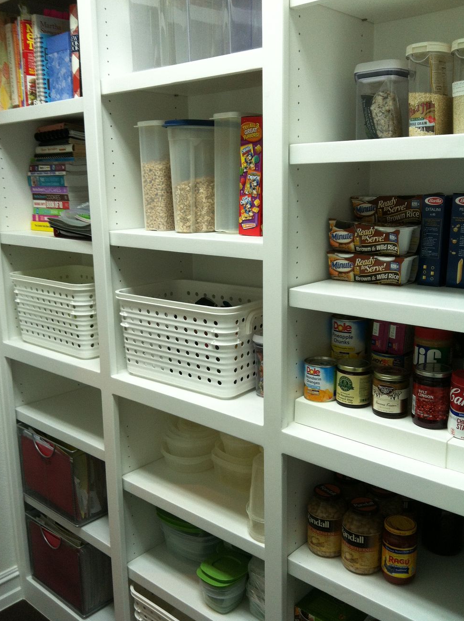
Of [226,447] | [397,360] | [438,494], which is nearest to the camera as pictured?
[438,494]

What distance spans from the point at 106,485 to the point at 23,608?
70cm

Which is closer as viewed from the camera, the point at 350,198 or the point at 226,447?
the point at 350,198

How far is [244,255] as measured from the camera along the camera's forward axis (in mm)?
1244

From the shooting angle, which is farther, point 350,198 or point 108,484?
point 108,484

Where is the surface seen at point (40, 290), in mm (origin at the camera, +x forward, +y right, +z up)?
(1864, -630, 67)

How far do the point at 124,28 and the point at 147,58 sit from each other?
0.49 ft

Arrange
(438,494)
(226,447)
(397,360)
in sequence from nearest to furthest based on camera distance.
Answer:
1. (438,494)
2. (397,360)
3. (226,447)

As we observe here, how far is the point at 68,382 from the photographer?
229 centimetres

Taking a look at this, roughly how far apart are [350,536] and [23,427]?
4.42ft

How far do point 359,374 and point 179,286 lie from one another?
2.48 ft

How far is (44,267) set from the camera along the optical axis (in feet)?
7.01

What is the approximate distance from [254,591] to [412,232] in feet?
3.34

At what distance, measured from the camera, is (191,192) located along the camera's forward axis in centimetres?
144

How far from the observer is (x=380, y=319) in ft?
3.46

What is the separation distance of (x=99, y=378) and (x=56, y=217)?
536 mm

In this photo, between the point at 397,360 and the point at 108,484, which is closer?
the point at 397,360

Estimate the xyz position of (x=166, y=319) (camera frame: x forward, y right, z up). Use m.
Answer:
(1.47, -0.17, -0.02)

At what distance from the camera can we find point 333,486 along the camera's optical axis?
1.35 metres

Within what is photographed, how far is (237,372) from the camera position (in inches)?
55.5

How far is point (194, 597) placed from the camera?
5.27 feet

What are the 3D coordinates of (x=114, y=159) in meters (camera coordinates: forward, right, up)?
(1.56, -0.32, 0.42)

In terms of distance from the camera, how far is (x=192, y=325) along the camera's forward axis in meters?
1.41
